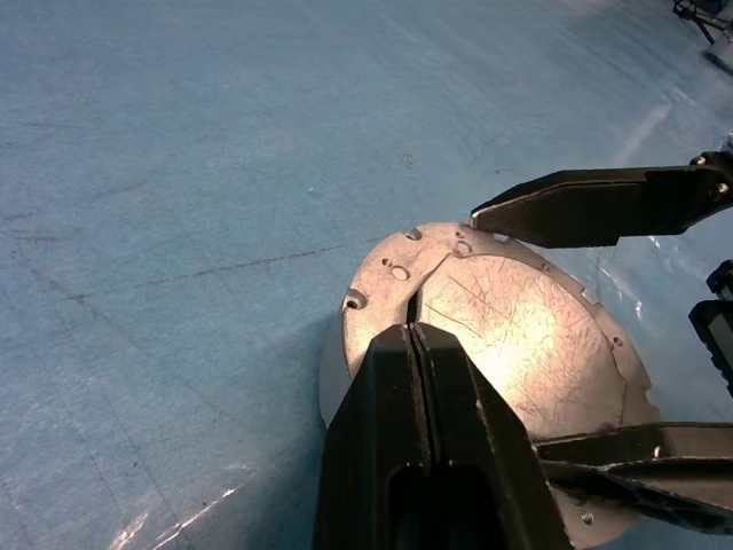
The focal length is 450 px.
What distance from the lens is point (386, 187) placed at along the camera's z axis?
212mm

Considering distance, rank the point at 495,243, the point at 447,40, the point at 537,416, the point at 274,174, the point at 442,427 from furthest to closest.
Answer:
the point at 447,40, the point at 274,174, the point at 495,243, the point at 537,416, the point at 442,427

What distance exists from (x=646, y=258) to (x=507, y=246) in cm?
17.0

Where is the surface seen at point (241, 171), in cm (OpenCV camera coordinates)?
(-5.2, -4.5, 18.9)

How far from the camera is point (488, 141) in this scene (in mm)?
277

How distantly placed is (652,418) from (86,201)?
0.187 m

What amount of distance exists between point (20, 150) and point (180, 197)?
55mm

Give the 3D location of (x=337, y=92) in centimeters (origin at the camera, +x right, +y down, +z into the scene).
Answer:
(-1.6, -10.4, 25.0)

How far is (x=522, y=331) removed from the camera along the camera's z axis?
119mm

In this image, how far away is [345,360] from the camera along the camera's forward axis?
10.3 centimetres

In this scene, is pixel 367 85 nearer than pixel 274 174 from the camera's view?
No

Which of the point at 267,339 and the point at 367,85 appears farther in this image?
the point at 367,85

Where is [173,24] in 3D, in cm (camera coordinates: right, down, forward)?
(-10.4, -13.7, 24.1)

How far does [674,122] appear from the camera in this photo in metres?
0.446

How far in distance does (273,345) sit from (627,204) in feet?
0.389

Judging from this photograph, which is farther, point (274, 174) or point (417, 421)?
point (274, 174)

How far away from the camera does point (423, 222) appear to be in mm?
206

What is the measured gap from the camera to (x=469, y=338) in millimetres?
114

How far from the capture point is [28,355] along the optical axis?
117 millimetres

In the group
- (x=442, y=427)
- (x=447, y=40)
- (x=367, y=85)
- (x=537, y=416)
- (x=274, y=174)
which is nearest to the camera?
(x=442, y=427)

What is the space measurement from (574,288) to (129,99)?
0.631 ft

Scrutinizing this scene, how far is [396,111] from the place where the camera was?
25.8 cm

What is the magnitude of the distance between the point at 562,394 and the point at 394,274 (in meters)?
0.051
